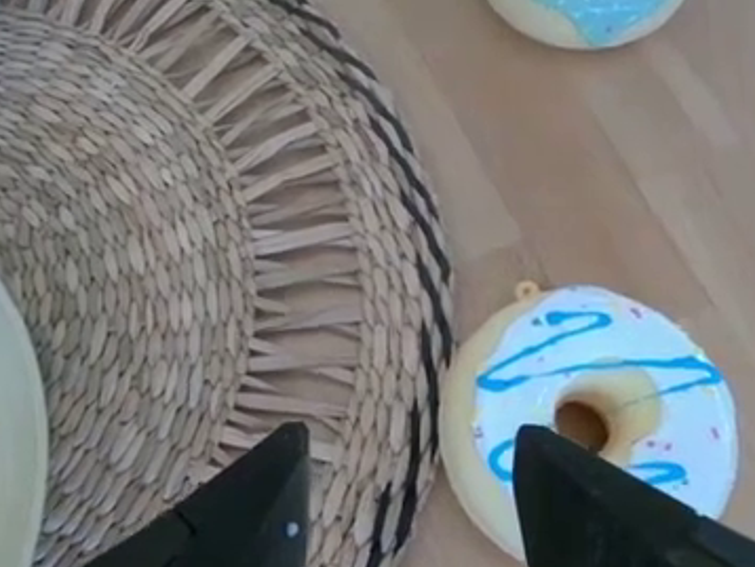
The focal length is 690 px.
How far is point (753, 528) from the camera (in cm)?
20.6
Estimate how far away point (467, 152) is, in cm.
24.9
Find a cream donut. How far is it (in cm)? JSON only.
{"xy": [574, 346], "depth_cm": 19.3}
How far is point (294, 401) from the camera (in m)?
0.22
